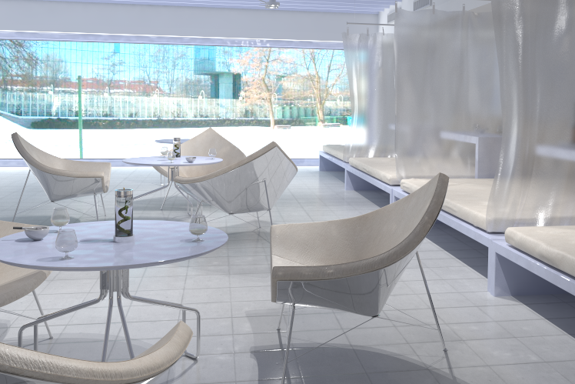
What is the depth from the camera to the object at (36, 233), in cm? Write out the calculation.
Opposite edges: (24, 231), (48, 231)
True size parallel to the image plane ≈ 8.8 cm
Apparent size = 48 − 24 = 24 px
Focal length ≈ 680 px
Depth = focal length × true size ÷ apparent size = 680 × 8.8 ÷ 24 = 249.3 cm
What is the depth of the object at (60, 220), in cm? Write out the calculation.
Opposite edges: (59, 207), (59, 231)
True size parallel to the image plane ≈ 9.1 cm
Apparent size = 231 − 207 = 24 px
Depth = focal length × true size ÷ apparent size = 680 × 9.1 ÷ 24 = 257.8 cm
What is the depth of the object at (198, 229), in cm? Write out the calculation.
Opposite edges: (200, 213), (196, 241)
True size parallel to the image plane ≈ 10.3 cm
Apparent size = √((200 − 196)² + (241 − 213)²) = 28 px
Depth = focal length × true size ÷ apparent size = 680 × 10.3 ÷ 28 = 250.1 cm
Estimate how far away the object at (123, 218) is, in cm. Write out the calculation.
Opposite edges: (124, 188), (123, 242)
True size parallel to the image plane ≈ 19.4 cm
Apparent size = √((124 − 123)² + (242 − 188)²) = 54 px
Depth = focal length × true size ÷ apparent size = 680 × 19.4 ÷ 54 = 244.3 cm
